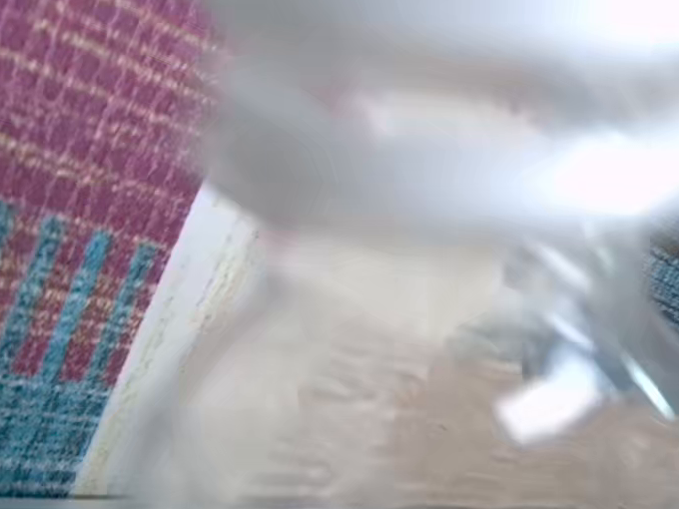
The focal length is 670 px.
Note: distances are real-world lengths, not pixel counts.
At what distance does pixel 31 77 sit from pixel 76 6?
0.99 inches

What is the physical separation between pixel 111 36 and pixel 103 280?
82 mm

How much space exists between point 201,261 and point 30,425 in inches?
3.39

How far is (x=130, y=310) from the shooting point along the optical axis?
0.30 meters

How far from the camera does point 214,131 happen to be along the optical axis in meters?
0.28

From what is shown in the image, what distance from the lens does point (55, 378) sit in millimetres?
299

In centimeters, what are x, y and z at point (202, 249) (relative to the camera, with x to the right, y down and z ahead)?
(-4.9, 0.0, 29.9)

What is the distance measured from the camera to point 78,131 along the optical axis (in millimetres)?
269

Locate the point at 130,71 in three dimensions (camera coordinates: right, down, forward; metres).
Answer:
(-0.063, -0.055, 0.267)

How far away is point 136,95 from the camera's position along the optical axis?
271 mm

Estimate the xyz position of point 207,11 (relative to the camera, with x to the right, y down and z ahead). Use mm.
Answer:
(-39, -76, 268)

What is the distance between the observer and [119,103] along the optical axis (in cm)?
27.0

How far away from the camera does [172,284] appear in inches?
11.83

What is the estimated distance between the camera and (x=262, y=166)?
0.955ft

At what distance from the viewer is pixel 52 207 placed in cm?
27.5
